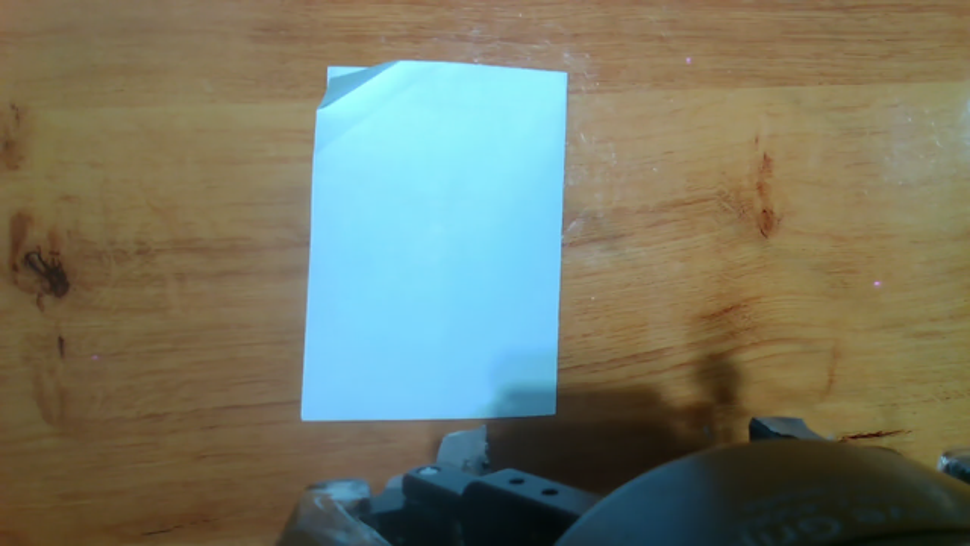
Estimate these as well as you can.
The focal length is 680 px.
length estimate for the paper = 218 millimeters
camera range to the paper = 422 millimeters
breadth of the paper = 153 millimeters
